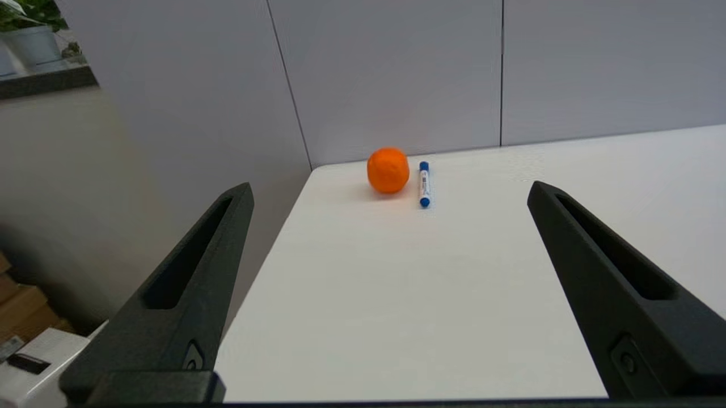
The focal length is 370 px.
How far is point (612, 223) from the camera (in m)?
0.479
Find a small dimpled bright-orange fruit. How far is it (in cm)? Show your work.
Position in the image: (389, 171)
Endpoints: (388, 147), (388, 193)
Size in the image = 193 - 147 = 46 px
Real size: about 7.8 cm
Distance = focal length * real size / size in the image = 370 * 7.8 / 46 = 62.7 cm
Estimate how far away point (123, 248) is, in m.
1.092
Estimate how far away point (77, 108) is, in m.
0.853
